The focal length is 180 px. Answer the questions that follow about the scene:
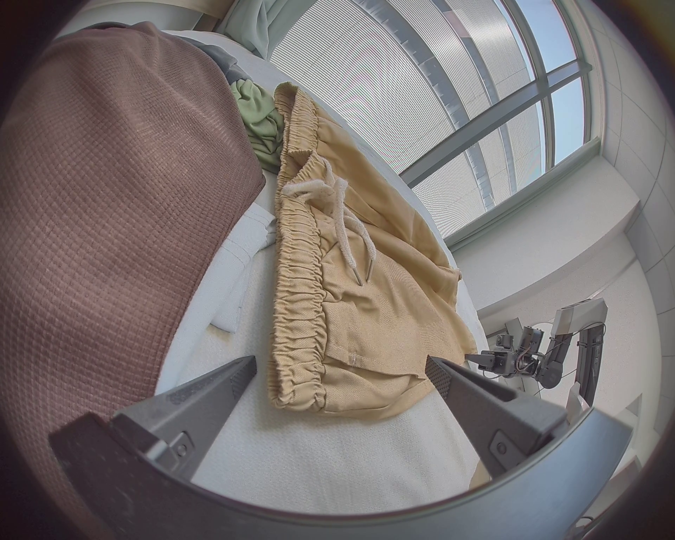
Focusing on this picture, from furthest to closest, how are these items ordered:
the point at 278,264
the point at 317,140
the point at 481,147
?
1. the point at 481,147
2. the point at 317,140
3. the point at 278,264

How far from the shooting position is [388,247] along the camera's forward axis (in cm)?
21.8

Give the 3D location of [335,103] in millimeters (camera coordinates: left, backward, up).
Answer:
(12, -849, 1003)

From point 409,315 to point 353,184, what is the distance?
16.6 centimetres

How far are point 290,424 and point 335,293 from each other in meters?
0.081

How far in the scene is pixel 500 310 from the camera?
1.819m

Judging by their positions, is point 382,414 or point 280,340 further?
point 382,414

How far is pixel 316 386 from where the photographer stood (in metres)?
0.080

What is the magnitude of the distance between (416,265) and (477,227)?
2004mm

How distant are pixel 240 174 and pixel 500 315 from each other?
2.832m

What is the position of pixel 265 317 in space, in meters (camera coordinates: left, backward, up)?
(0.039, -0.094, -0.026)

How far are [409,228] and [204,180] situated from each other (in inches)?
9.17

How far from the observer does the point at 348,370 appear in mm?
100

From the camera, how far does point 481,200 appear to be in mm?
1466

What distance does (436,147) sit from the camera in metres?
1.137

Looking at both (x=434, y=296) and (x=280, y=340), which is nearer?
(x=280, y=340)

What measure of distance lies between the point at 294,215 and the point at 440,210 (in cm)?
187.4

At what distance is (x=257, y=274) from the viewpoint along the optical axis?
0.331 feet

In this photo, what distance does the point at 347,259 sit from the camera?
0.465 feet

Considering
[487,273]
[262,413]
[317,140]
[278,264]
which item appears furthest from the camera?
[487,273]

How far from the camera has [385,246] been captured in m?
0.216

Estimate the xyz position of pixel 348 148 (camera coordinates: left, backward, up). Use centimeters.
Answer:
(-1.2, -16.1, 12.2)

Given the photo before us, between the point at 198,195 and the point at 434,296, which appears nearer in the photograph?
the point at 198,195
